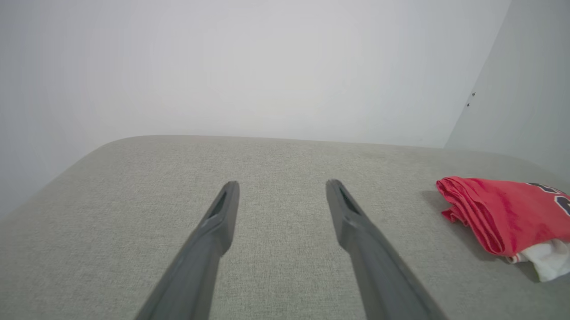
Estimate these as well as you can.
Would pixel (x=520, y=215) be more than 12 cm from the camera in this shot? Yes.
Would pixel (x=118, y=14) be more than 20 cm from the camera in this shot? Yes.
Would pixel (x=76, y=52) be more than 30 cm from the camera in this shot? Yes.
